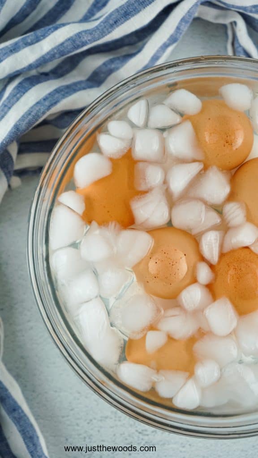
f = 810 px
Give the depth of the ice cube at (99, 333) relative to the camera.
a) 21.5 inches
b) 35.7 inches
a) 21.5 inches
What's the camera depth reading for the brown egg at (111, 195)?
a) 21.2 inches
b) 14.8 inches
a) 21.2 inches
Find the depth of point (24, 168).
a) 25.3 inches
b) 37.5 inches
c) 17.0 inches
a) 25.3 inches
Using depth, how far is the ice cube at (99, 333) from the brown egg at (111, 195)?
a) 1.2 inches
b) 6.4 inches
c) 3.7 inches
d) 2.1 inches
c) 3.7 inches
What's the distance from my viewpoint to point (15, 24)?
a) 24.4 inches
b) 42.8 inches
a) 24.4 inches
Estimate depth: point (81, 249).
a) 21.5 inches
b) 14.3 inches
a) 21.5 inches
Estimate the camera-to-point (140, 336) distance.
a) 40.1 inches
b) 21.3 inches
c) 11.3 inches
b) 21.3 inches
